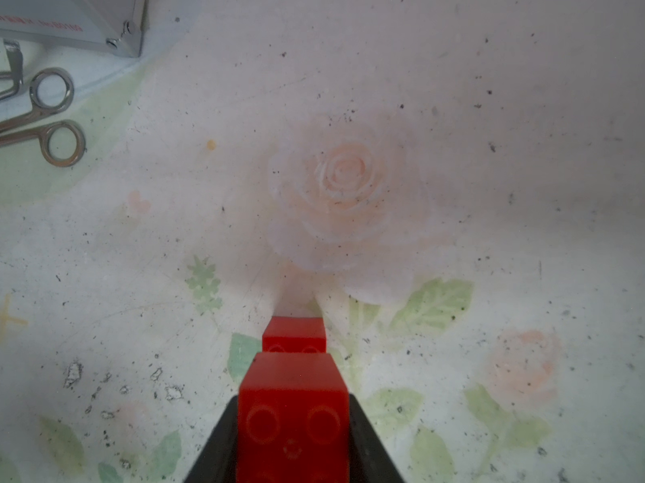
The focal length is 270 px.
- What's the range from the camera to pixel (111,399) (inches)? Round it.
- approximately 6 inches
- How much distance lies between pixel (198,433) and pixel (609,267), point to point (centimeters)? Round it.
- approximately 27 centimeters
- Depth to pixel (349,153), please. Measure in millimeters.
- approximately 174 millimeters
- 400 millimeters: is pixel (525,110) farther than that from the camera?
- no
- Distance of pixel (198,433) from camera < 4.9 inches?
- no
